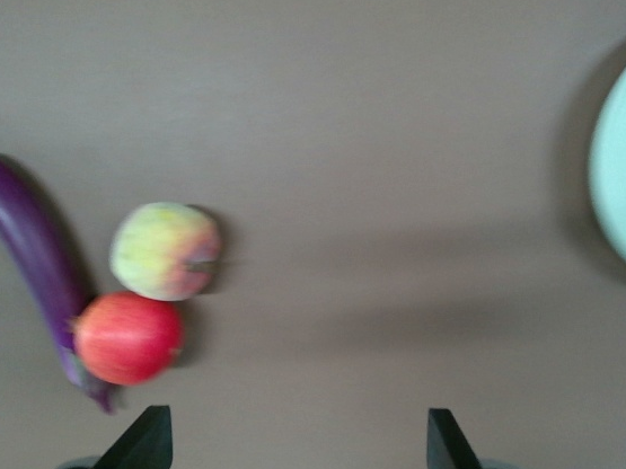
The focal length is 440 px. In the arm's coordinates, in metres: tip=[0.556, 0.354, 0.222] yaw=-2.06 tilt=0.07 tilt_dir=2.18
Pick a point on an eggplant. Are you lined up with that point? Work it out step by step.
Eggplant: at (15, 210)
Going straight down, the gripper lands at: (325, 281)
Gap right in the image ≈ -0.248 m
Gap up in the image ≈ 0.068 m
Image right, in the arm's axes = (cos(yaw), sin(yaw)) = (cos(-2.06), sin(-2.06)) = (-0.470, -0.883)
Image up, in the arm's axes = (-sin(yaw), cos(yaw)) = (0.883, -0.470)
Move = gap right × image right + gap up × image up = -0.248 × (-0.470, -0.883) + 0.068 × (0.883, -0.470) = (0.177, 0.187) m
New position = tip + move = (0.556, 0.354) + (0.177, 0.187) = (0.733, 0.541) m
Length of the move = √(0.177² + 0.187²) = 0.257 m
Lined up (within 0.02 m)? 0.257 ≥ 0.02, so no
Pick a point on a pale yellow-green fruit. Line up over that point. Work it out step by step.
Pale yellow-green fruit: at (165, 247)
Going straight down, the gripper lands at: (325, 281)
Gap right in the image ≈ -0.113 m
Gap up in the image ≈ 0.042 m
Image right, in the arm's axes = (cos(yaw), sin(yaw)) = (cos(-2.06), sin(-2.06)) = (-0.470, -0.883)
Image up, in the arm's axes = (-sin(yaw), cos(yaw)) = (0.883, -0.470)
Move = gap right × image right + gap up × image up = -0.113 × (-0.470, -0.883) + 0.042 × (0.883, -0.470) = (0.090, 0.080) m
New position = tip + move = (0.556, 0.354) + (0.090, 0.080) = (0.646, 0.434) m
Length of the move = √(0.090² + 0.080²) = 0.120 m
Already lined up (within 0.02 m)? 0.120 ≥ 0.02, so no
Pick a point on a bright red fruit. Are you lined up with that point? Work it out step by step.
Bright red fruit: at (128, 332)
Going straight down, the gripper lands at: (325, 281)
Gap right in the image ≈ -0.156 m
Gap up in the image ≈ -0.029 m
Image right, in the arm's axes = (cos(yaw), sin(yaw)) = (cos(-2.06), sin(-2.06)) = (-0.470, -0.883)
Image up, in the arm's axes = (-sin(yaw), cos(yaw)) = (0.883, -0.470)
Move = gap right × image right + gap up × image up = -0.156 × (-0.470, -0.883) + (-0.029) × (0.883, -0.470) = (0.048, 0.151) m
New position = tip + move = (0.556, 0.354) + (0.048, 0.151) = (0.604, 0.505) m
Length of the move = √(0.048² + 0.151²) = 0.158 m
Lined up (within 0.02 m)? 0.158 ≥ 0.02, so no
